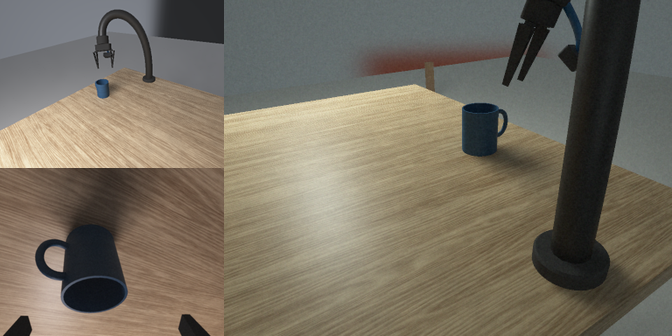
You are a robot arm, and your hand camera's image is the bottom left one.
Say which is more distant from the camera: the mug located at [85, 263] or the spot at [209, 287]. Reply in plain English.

The spot at [209, 287], by depth.

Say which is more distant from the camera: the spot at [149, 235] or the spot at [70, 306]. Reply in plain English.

The spot at [149, 235], by depth.

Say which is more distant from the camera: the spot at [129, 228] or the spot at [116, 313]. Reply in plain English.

The spot at [116, 313], by depth.

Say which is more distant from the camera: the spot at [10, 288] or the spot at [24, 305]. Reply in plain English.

The spot at [24, 305], by depth.

